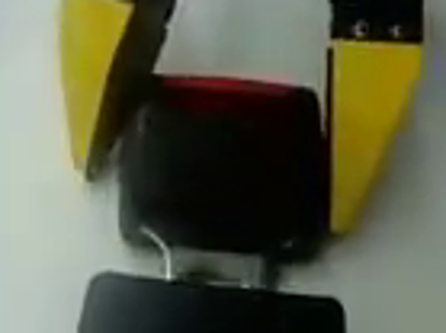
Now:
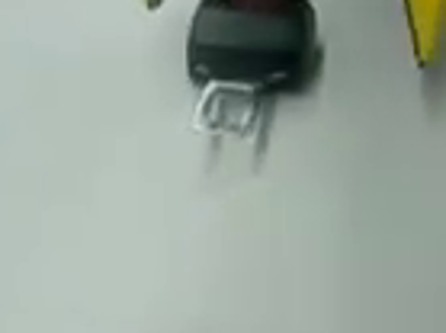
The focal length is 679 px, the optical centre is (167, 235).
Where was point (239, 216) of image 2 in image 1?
out of view
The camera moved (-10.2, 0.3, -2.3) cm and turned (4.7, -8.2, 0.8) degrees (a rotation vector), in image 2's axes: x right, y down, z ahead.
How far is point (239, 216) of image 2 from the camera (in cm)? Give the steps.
Match in image 1: out of view, so can't triangulate
Depth by eye ≈ 22.2 cm
